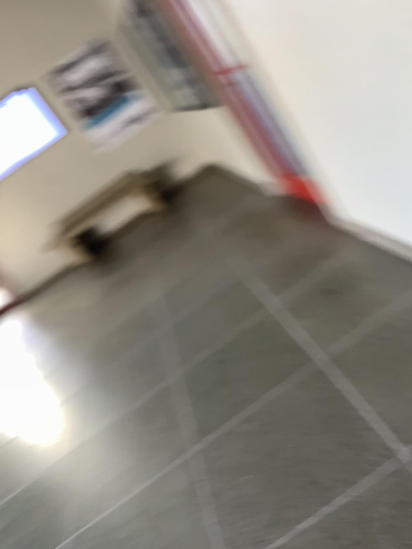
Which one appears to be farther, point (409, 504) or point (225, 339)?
point (225, 339)

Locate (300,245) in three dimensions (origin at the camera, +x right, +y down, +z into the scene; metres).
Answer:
(0.61, -0.19, 3.28)

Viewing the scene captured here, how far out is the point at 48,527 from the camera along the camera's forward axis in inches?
96.4

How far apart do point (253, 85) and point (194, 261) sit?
1.73 meters

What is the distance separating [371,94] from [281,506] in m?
1.43

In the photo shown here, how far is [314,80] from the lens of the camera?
2.06 meters

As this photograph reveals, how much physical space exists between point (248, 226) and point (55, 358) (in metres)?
2.02

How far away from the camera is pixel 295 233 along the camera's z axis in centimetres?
348

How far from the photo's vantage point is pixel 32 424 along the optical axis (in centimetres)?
353

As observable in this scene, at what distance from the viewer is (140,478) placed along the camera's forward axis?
2311 mm

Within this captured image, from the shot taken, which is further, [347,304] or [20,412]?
[20,412]

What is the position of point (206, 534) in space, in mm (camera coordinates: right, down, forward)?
(2, 926, 1811)

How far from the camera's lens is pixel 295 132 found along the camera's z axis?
2704 mm

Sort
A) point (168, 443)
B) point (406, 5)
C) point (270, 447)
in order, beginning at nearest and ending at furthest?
point (406, 5), point (270, 447), point (168, 443)

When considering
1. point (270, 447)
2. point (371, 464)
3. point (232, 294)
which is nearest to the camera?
point (371, 464)

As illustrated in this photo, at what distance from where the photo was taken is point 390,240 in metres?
2.48

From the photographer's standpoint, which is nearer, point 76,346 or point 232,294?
point 232,294

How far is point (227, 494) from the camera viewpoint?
1.90m

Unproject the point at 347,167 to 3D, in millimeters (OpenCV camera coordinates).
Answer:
(666, -503, 2377)

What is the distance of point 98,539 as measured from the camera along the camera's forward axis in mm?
2150

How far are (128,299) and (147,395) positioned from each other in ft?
5.63

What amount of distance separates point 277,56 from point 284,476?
174 centimetres

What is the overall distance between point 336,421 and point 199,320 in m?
1.50
